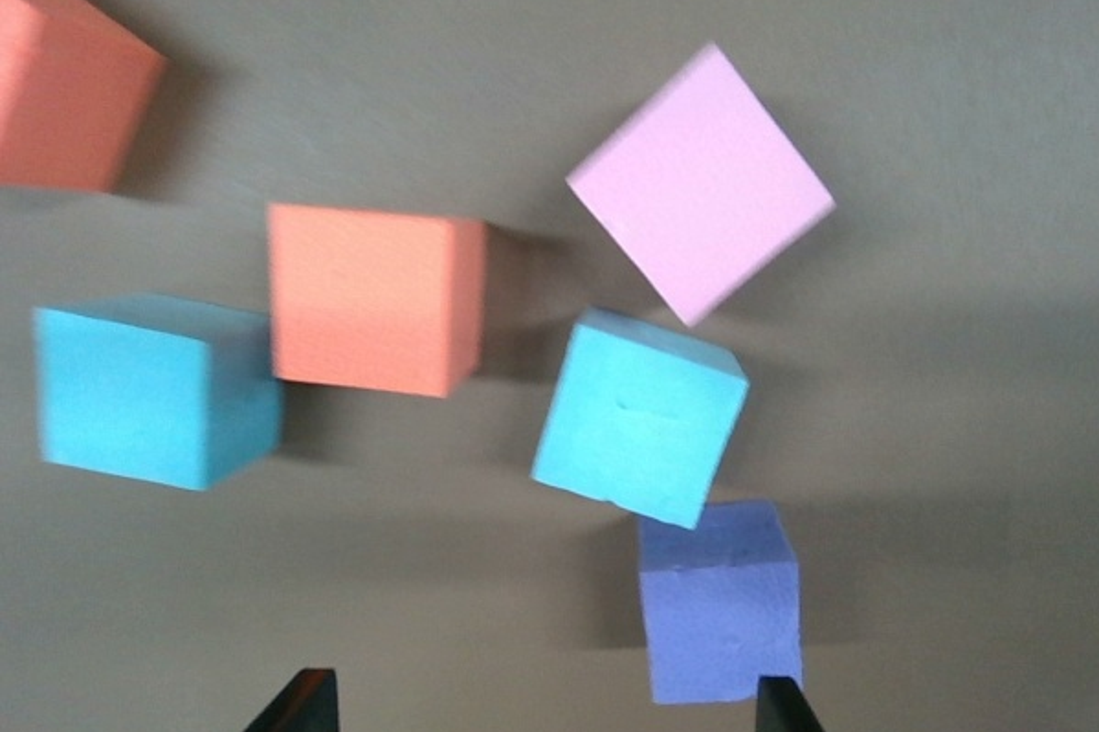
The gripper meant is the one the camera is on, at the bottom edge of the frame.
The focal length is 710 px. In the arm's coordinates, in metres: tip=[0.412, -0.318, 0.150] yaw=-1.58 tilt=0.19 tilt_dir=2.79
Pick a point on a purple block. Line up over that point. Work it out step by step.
Purple block: at (720, 582)
Where the gripper would land: (592, 488)
Offset right in the picture: about 0.050 m
Offset up in the picture: about -0.017 m
Picture right, in the arm's axes = (cos(yaw), sin(yaw)) = (cos(-1.58), sin(-1.58)) = (-0.009, -1.000)
Picture up, in the arm's axes = (-sin(yaw), cos(yaw)) = (1.000, -0.009)
Move = offset right * picture right + offset up * picture up = 0.050 * (-0.009, -1.000) + (-0.017) * (1.000, -0.009) = (-0.017, -0.050) m
New position = tip + move = (0.412, -0.318) + (-0.017, -0.050) = (0.395, -0.368) m
Distance to move = sqrt((-0.017)^2 + (-0.050)^2) = 0.053 m
Lined up before moving (within 0.02 m)? 0.053 >= 0.02, so no
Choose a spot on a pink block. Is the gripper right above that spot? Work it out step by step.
Pink block: at (699, 186)
Where the gripper would land: (592, 488)
Offset right in the picture: about 0.039 m
Offset up in the picture: about 0.121 m
Picture right, in the arm's axes = (cos(yaw), sin(yaw)) = (cos(-1.58), sin(-1.58)) = (-0.009, -1.000)
Picture up, in the arm's axes = (-sin(yaw), cos(yaw)) = (1.000, -0.009)
Move = offset right * picture right + offset up * picture up = 0.039 * (-0.009, -1.000) + 0.121 * (1.000, -0.009) = (0.121, -0.040) m
New position = tip + move = (0.412, -0.318) + (0.121, -0.040) = (0.533, -0.358) m
Distance to move = sqrt(0.121^2 + (-0.040)^2) = 0.127 m
Lined up (within 0.02 m)? 0.127 >= 0.02, so no
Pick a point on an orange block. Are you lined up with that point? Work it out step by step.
Orange block: at (79, 77)
Where the gripper would land: (592, 488)
Offset right in the picture: about -0.175 m
Offset up in the picture: about 0.164 m
Picture right, in the arm's axes = (cos(yaw), sin(yaw)) = (cos(-1.58), sin(-1.58)) = (-0.009, -1.000)
Picture up, in the arm's axes = (-sin(yaw), cos(yaw)) = (1.000, -0.009)
Move = offset right * picture right + offset up * picture up = -0.175 * (-0.009, -1.000) + 0.164 * (1.000, -0.009) = (0.166, 0.174) m
New position = tip + move = (0.412, -0.318) + (0.166, 0.174) = (0.578, -0.144) m
Distance to move = sqrt(0.166^2 + 0.174^2) = 0.240 m
Lined up (within 0.02 m)? 0.240 >= 0.02, so no
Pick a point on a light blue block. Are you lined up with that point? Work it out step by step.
Light blue block: at (160, 393)
Where the gripper would land: (592, 488)
Offset right in the picture: about -0.153 m
Offset up in the picture: about 0.056 m
Picture right, in the arm's axes = (cos(yaw), sin(yaw)) = (cos(-1.58), sin(-1.58)) = (-0.009, -1.000)
Picture up, in the arm's axes = (-sin(yaw), cos(yaw)) = (1.000, -0.009)
Move = offset right * picture right + offset up * picture up = -0.153 * (-0.009, -1.000) + 0.056 * (1.000, -0.009) = (0.057, 0.152) m
New position = tip + move = (0.412, -0.318) + (0.057, 0.152) = (0.469, -0.166) m
Distance to move = sqrt(0.057^2 + 0.152^2) = 0.162 m
Lined up (within 0.02 m)? 0.162 >= 0.02, so no
